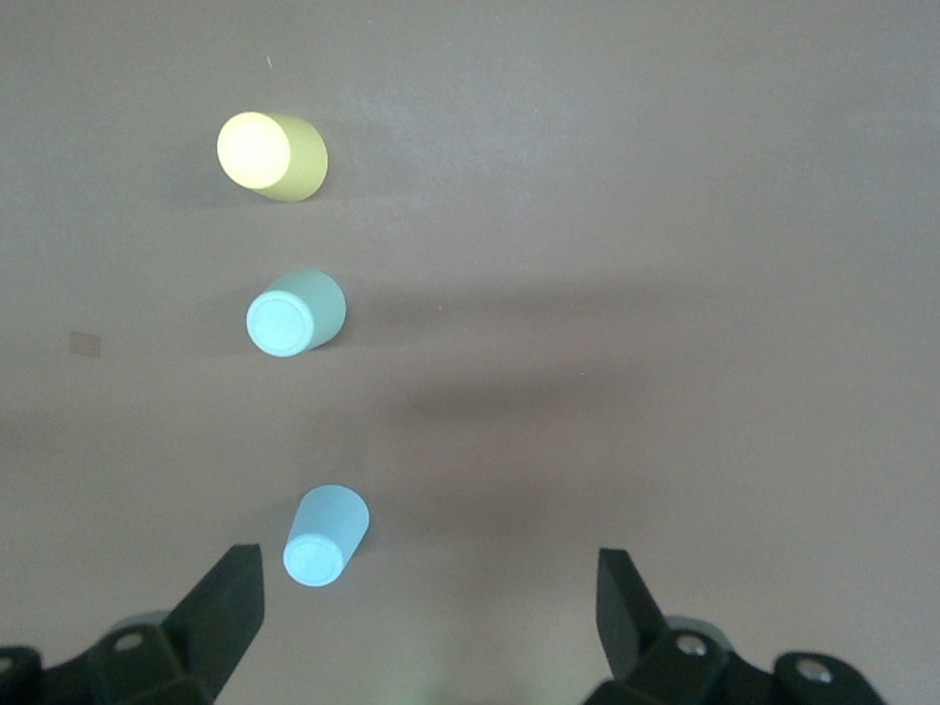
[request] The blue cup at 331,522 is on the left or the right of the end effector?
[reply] left
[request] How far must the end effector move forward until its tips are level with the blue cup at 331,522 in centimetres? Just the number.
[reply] 36.4
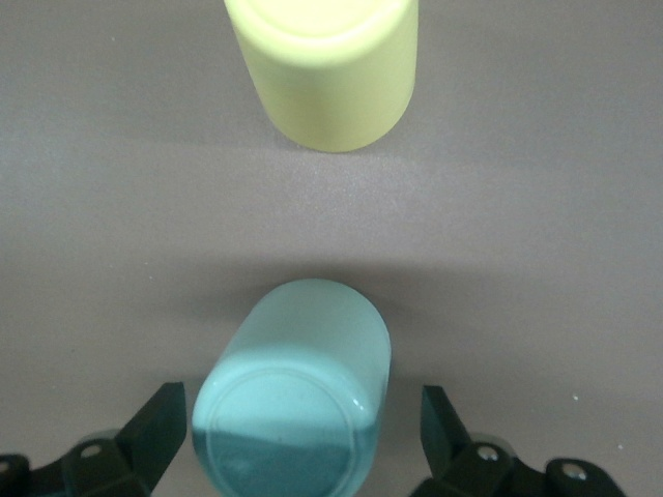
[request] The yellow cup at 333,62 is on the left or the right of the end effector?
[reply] right
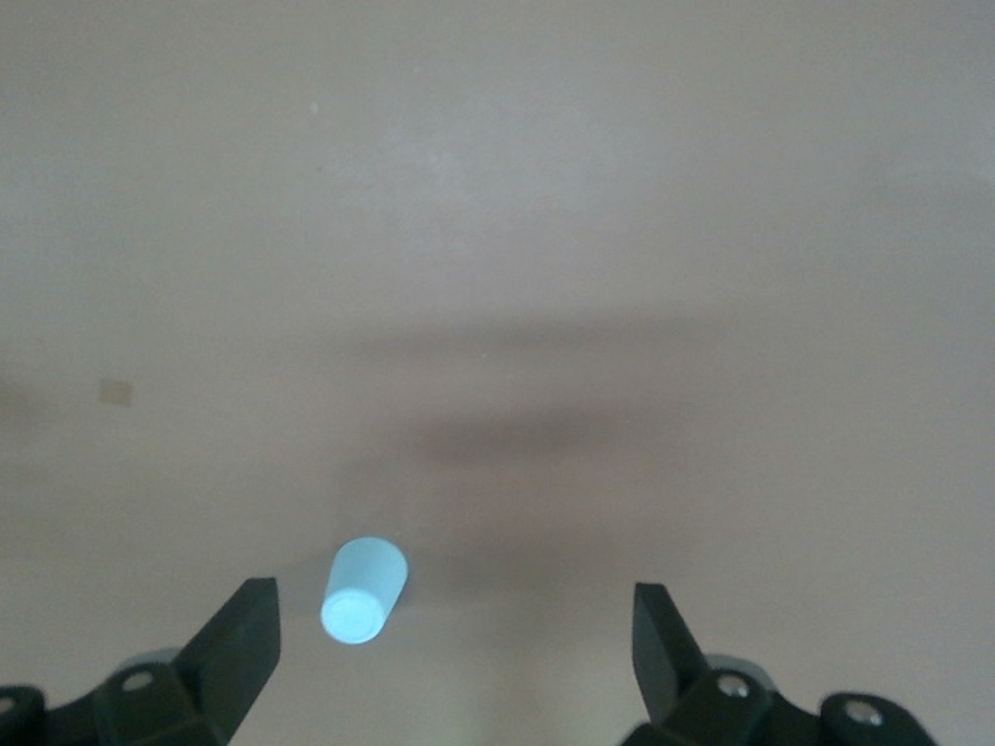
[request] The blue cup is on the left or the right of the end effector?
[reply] left
